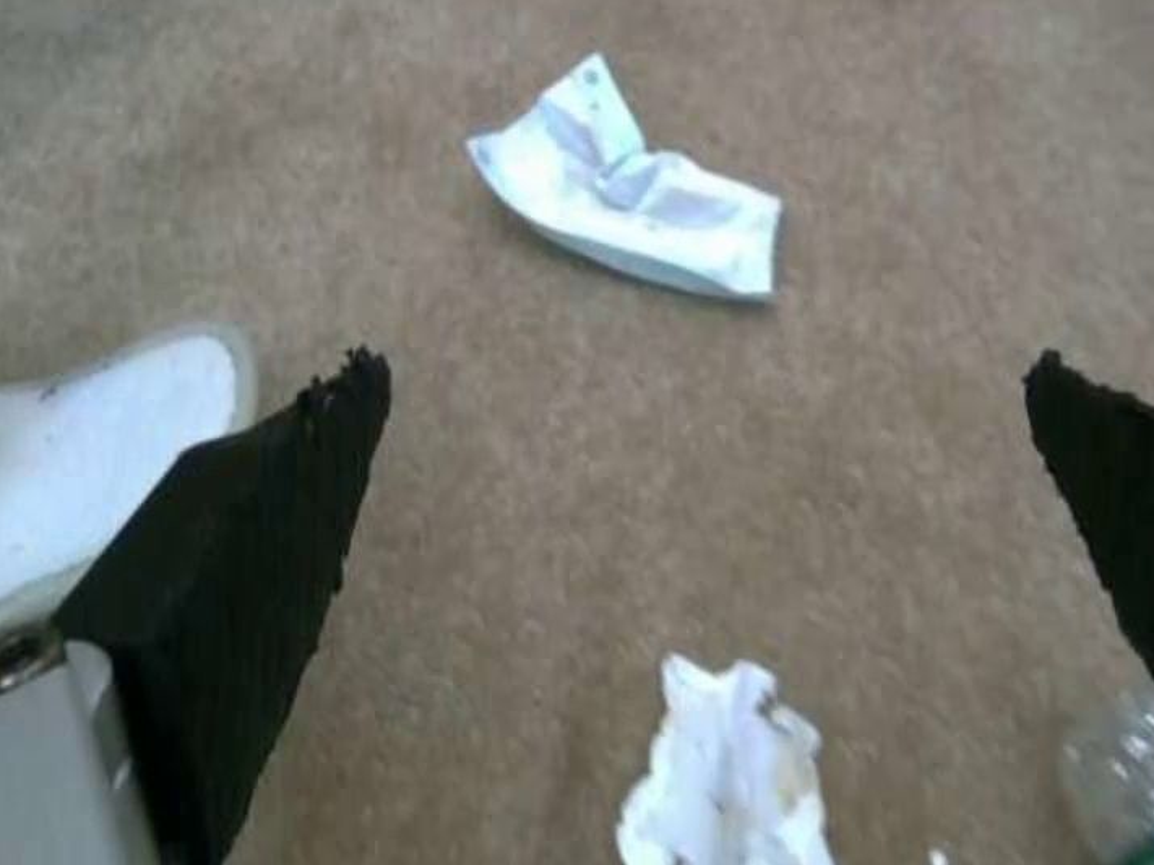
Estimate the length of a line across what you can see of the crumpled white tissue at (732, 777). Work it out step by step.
Actual size: about 6.2 cm
Edge pixels: (641, 777), (820, 777)
Apparent size = 820 - 641 = 179 px
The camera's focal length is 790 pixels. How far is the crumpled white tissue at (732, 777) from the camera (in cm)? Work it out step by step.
Distance = focal length * actual size / apparent size = 790 * 6.2 / 179 = 27.4 cm
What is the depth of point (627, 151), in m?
0.398
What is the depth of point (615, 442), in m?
0.354
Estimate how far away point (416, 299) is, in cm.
38.6
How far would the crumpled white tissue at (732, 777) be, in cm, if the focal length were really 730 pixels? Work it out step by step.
Distance = focal length * actual size / apparent size = 730 * 6.2 / 179 = 25.3 cm
